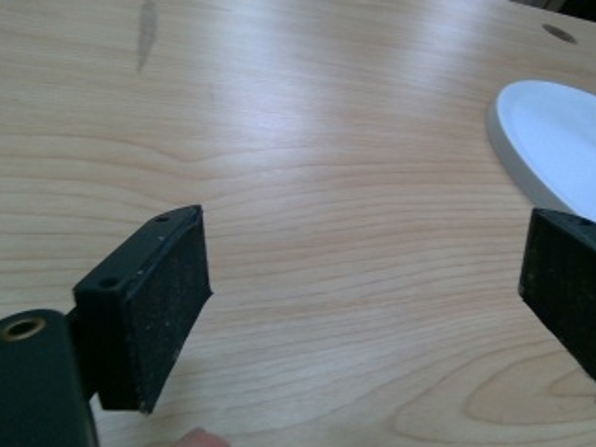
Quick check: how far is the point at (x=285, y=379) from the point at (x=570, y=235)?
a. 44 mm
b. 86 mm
b

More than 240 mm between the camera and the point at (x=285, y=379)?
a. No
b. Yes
a

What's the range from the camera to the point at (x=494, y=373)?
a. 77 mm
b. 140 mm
b

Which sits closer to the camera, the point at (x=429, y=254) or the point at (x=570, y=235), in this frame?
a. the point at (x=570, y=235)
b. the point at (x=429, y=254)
a

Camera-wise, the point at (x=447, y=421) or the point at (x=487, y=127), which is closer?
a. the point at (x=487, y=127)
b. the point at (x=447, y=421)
b

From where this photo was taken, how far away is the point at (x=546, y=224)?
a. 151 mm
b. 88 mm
b

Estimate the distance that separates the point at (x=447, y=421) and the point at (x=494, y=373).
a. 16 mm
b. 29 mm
b

